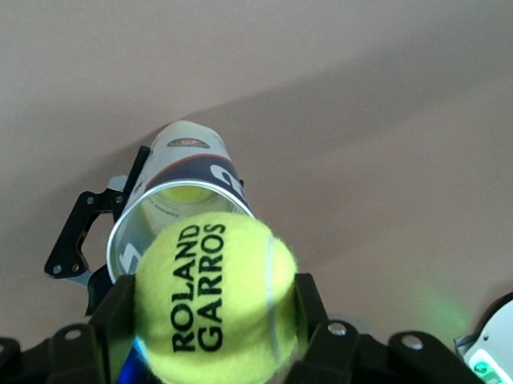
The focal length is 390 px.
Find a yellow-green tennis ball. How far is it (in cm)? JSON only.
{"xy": [217, 327], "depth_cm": 12.3}
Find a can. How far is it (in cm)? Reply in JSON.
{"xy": [188, 178], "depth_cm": 19.1}
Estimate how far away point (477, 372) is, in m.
0.522
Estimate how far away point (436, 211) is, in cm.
46.8
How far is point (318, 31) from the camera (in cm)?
37.7
